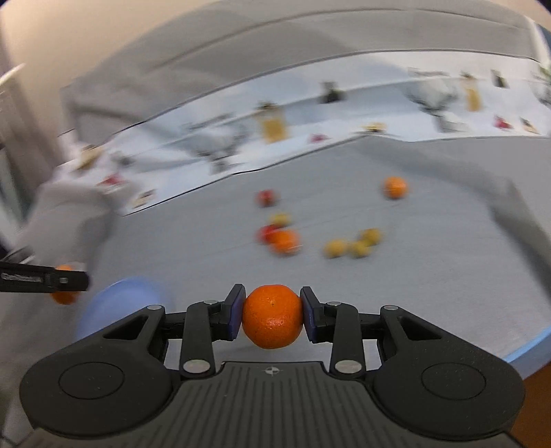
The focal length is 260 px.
How far would I have to move to get from the bare orange near (272,321) to the grey cloth near (430,293) in a straight line?
=> 10.5 inches
For my depth test, please say which of the grey cloth near (430,293) and the bare orange near (272,321) is the farther object.
=> the grey cloth
distance camera pixel (128,333)
=> 2.9 inches
